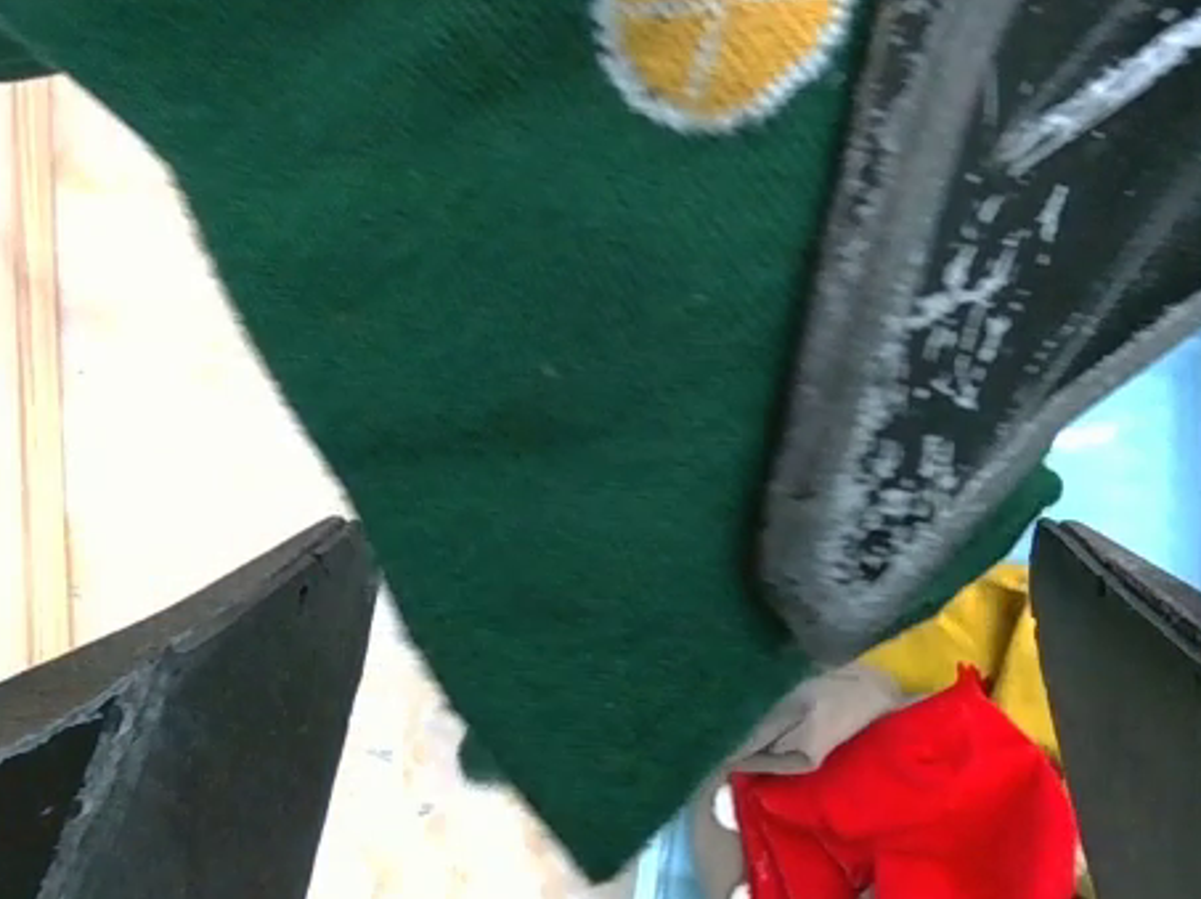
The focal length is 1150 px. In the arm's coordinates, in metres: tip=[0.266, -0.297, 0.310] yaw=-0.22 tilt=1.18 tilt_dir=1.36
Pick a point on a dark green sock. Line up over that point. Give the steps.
Dark green sock: at (494, 147)
Spot straight below the gripper: (697, 554)
Gap right in the picture ≈ -0.011 m
Gap up in the picture ≈ 0.011 m
Picture right, in the arm's axes = (cos(yaw), sin(yaw)) = (cos(-0.22), sin(-0.22)) = (0.976, -0.218)
Picture up, in the arm's axes = (-sin(yaw), cos(yaw)) = (0.218, 0.976)
Move = gap right · picture right + gap up · picture up = -0.011 · (0.976, -0.218) + 0.011 · (0.218, 0.976) = (-0.008, 0.013) m
Goal = tip + move = (0.266, -0.297) + (-0.008, 0.013) = (0.258, -0.284) m
Length of the move = √((-0.008)² + 0.013²) = 0.015 m
Lined up before the move (within 0.02 m)? 0.015 < 0.02, so yes
